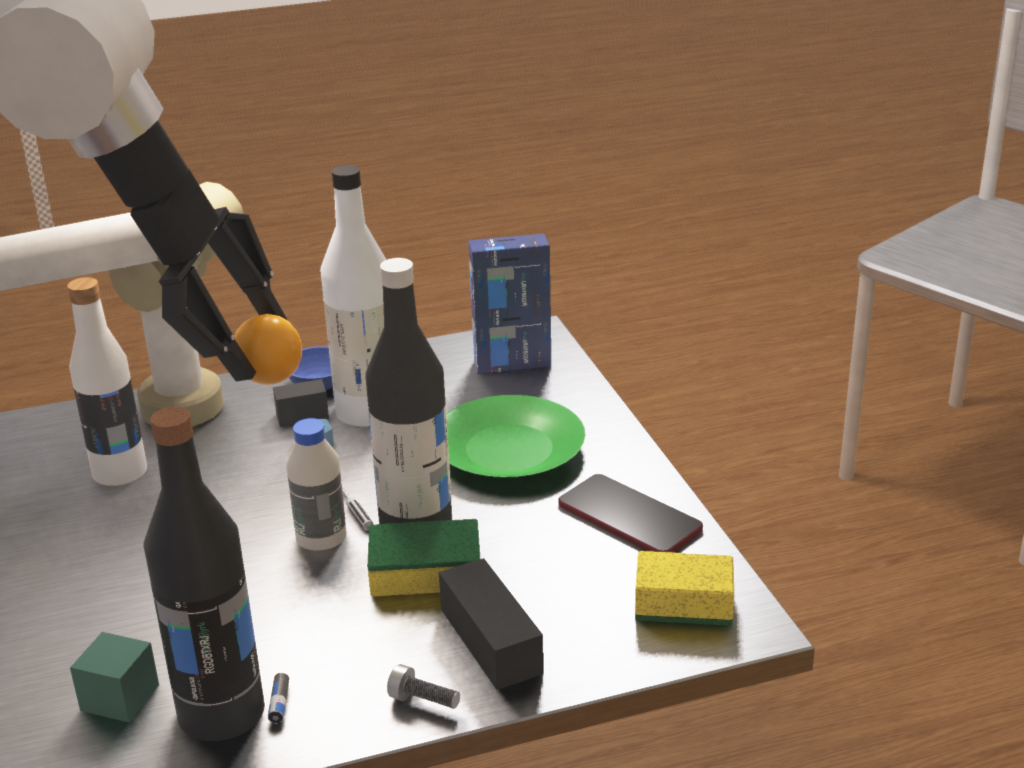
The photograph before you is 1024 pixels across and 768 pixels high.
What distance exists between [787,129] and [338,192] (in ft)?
10.11

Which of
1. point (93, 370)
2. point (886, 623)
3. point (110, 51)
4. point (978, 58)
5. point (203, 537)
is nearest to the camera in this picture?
point (110, 51)

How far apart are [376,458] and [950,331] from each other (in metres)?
2.15

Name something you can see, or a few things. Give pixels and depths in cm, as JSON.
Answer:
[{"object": "plate", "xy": [512, 435], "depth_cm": 161.3}]

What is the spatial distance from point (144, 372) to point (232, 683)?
2071 mm

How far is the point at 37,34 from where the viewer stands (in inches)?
39.92

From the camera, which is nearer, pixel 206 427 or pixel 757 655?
pixel 757 655

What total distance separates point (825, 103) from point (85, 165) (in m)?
2.33

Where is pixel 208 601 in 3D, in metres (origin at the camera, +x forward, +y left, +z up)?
(1.138, 0.244, -0.175)

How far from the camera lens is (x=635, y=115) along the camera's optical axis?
452.2 cm

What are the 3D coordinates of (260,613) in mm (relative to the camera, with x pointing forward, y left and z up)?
(1356, 241, -219)

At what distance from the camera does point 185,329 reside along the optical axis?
1156 mm

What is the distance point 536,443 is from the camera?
5.239ft

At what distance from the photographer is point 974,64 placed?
487.4 centimetres

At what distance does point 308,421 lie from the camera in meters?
1.41

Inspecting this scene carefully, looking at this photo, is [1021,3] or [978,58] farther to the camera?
[978,58]

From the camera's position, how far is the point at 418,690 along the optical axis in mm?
1229

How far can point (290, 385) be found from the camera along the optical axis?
5.446ft
